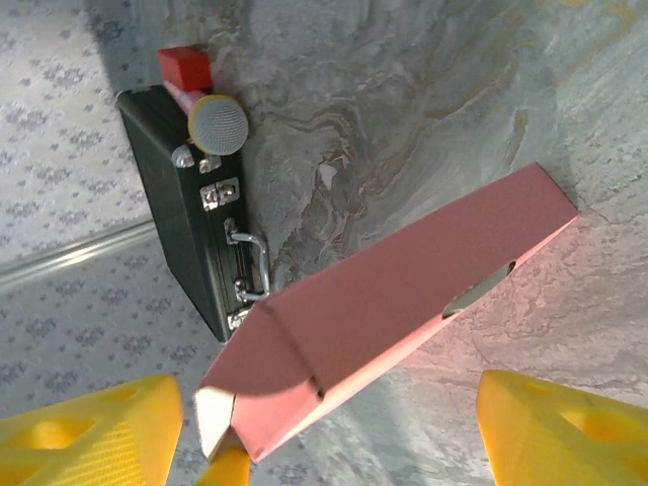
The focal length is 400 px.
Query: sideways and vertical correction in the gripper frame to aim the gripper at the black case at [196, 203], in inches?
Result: left by 5.0 inches and down by 2.3 inches
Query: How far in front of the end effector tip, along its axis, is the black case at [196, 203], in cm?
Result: 30.5 centimeters
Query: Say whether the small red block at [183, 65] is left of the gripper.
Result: yes
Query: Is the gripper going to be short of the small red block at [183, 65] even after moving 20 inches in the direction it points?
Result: no
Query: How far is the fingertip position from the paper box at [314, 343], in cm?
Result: 1.3 centimeters
